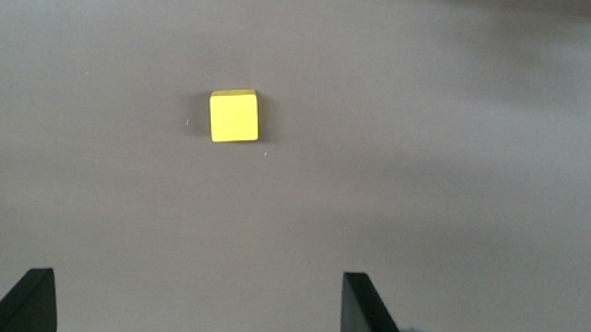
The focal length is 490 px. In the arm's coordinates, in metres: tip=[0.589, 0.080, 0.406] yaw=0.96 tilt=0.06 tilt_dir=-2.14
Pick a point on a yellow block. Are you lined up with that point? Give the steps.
Yellow block: at (234, 107)
Where the gripper would land: (242, 122)
Error right in the image ≈ -0.009 m
Error up in the image ≈ 0.016 m
Image right, in the arm's axes = (cos(yaw), sin(yaw)) = (cos(0.96), sin(0.96)) = (0.574, 0.819)
Image up, in the arm's axes = (-sin(yaw), cos(yaw)) = (-0.819, 0.574)
Move = error right × image right + error up × image up = -0.009 × (0.574, 0.819) + 0.016 × (-0.819, 0.574) = (-0.018, 0.002) m
Goal = tip + move = (0.589, 0.080) + (-0.018, 0.002) = (0.571, 0.082) m
Distance to move = √((-0.018)² + 0.002²) = 0.018 m
Lined up (within 0.02 m)? 0.018 < 0.02, so yes
